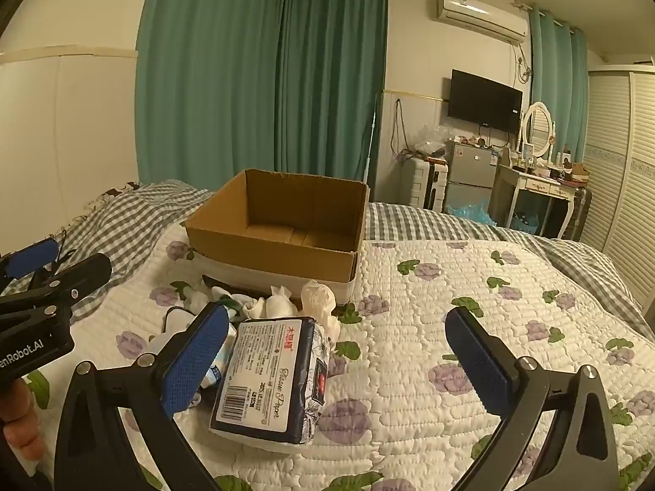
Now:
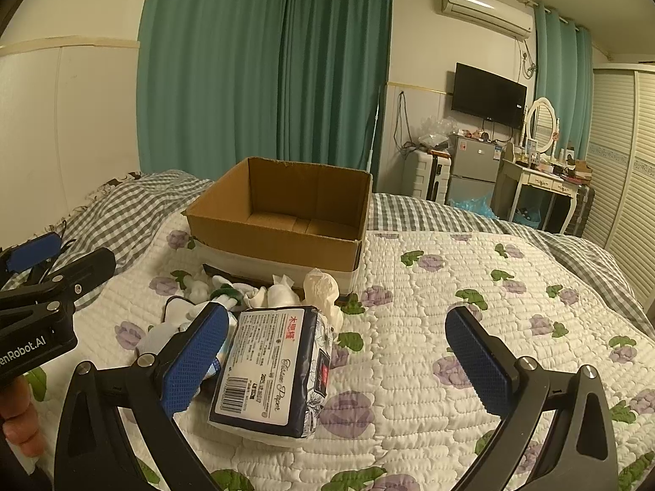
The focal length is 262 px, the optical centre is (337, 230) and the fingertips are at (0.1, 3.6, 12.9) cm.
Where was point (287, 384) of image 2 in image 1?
[285, 392]
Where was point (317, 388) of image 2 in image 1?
[315, 396]
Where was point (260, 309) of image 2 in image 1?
[259, 319]
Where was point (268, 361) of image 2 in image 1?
[267, 370]
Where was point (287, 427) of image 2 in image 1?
[286, 434]
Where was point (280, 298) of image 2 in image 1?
[279, 308]
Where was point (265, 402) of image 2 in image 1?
[264, 409]
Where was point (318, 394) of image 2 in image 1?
[316, 401]
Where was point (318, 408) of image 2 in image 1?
[316, 416]
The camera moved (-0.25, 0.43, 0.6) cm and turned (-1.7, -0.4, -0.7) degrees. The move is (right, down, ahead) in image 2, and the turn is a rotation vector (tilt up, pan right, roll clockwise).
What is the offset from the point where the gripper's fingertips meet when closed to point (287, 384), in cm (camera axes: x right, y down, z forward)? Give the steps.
Same point in image 1: (285, 392)
Lens distortion: too large to triangulate
Depth ≈ 15.9 cm
Right of the camera ≈ -3.6 cm
Down from the camera ≈ 10.8 cm
From the fingertips = (right, down, depth) − fingertips = (-3.6, 10.8, 15.9) − (0.1, 3.6, 12.9) = (-3.7, 7.2, 3.0) cm
Between the fingers? no
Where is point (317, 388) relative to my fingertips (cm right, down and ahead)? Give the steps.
Same point in image 1: (315, 396)
Lens distortion: too large to triangulate
Depth ≈ 17.0 cm
Right of the camera ≈ -1.5 cm
Down from the camera ≈ 11.9 cm
From the fingertips = (right, down, depth) − fingertips = (-1.5, 11.9, 17.0) − (0.1, 3.6, 12.9) = (-1.6, 8.3, 4.1) cm
Between the fingers? no
